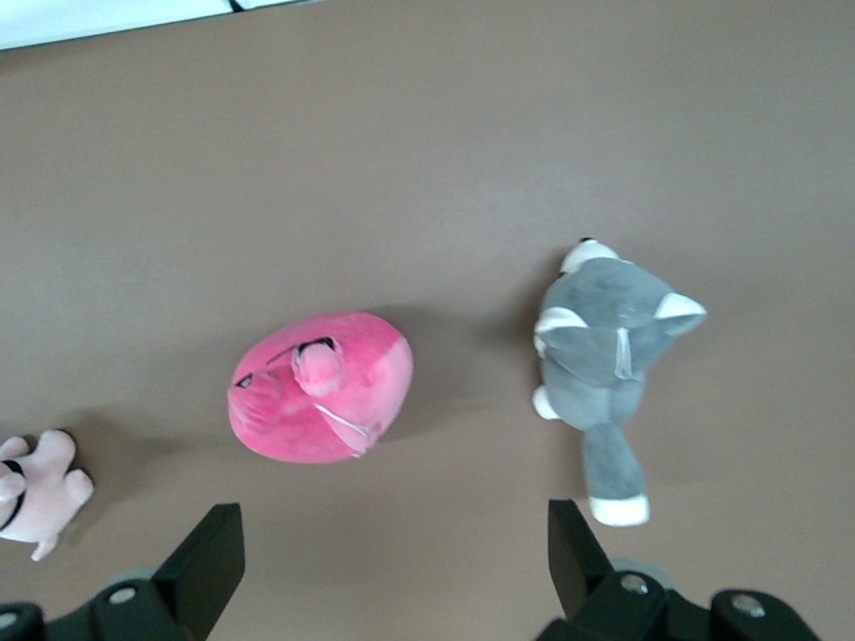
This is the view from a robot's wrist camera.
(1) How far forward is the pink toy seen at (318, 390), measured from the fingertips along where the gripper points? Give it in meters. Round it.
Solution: about 0.25 metres
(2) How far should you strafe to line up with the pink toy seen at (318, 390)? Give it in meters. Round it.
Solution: left by 0.08 metres
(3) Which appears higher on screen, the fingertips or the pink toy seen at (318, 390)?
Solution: the pink toy seen at (318, 390)
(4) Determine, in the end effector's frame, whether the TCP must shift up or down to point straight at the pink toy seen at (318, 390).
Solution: down
